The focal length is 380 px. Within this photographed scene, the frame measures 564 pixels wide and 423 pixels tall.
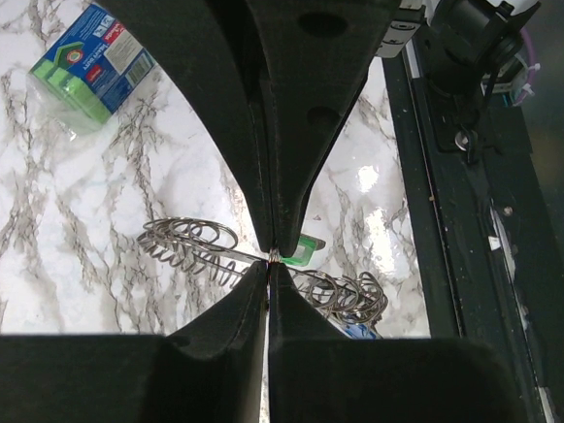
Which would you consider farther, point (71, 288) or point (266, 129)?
point (71, 288)

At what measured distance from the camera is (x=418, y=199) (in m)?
0.460

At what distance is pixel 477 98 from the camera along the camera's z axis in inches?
18.74

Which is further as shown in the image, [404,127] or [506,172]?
[404,127]

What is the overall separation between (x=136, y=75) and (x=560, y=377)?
60.9cm

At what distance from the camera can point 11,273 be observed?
0.444 metres

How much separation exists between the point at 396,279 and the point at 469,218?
0.116 metres

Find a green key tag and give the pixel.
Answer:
[307,247]

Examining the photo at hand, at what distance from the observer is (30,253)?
450mm

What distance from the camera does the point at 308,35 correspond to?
2.42 inches

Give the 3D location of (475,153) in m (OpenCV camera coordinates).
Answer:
(0.236, -0.070, 0.461)

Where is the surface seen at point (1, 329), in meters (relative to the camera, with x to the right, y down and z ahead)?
(-0.318, 0.133, 0.424)

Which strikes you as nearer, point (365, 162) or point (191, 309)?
point (191, 309)

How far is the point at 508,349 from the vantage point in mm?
397

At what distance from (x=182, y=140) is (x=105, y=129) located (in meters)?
0.104

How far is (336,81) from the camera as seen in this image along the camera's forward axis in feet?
0.242

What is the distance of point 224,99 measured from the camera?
8.7 cm

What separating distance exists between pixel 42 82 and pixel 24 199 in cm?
14.4
